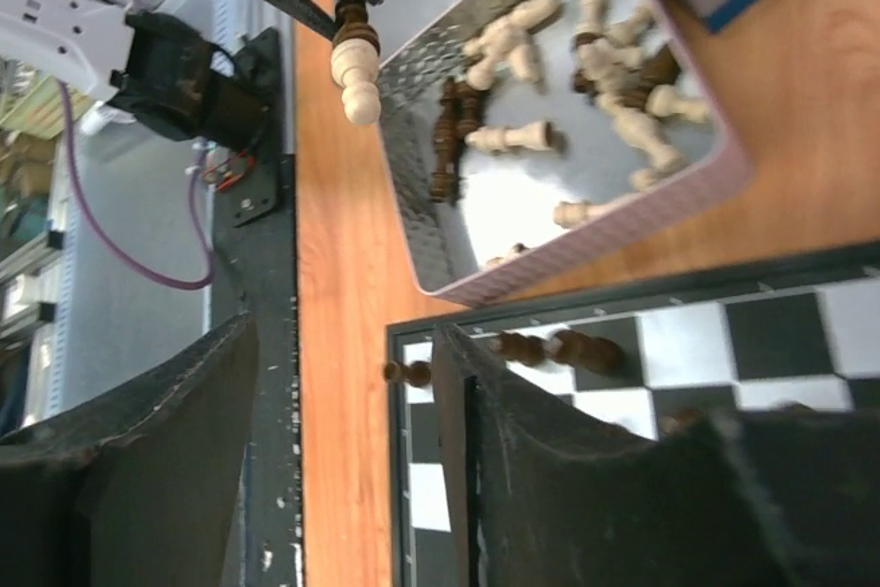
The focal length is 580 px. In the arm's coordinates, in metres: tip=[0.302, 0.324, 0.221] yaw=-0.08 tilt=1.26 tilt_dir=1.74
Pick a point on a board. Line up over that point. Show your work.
Board: pixel (809, 330)
Going straight down, the gripper lands at: (589, 380)
Error right in the picture ≈ 0.091 m
Error up in the picture ≈ 0.013 m
Picture right, in the arm's axes = (cos(yaw), sin(yaw)) = (cos(-0.08), sin(-0.08)) = (0.997, -0.080)
Picture up, in the arm's axes = (-sin(yaw), cos(yaw)) = (0.080, 0.997)
Move = error right × picture right + error up × picture up = 0.091 × (0.997, -0.080) + 0.013 × (0.080, 0.997) = (0.092, 0.006) m
Target = tip + move = (0.302, 0.324) + (0.092, 0.006) = (0.394, 0.330) m
Length of the move = √(0.092² + 0.006²) = 0.092 m
Lined up before the move (within 0.02 m)? 0.092 ≥ 0.02, so no
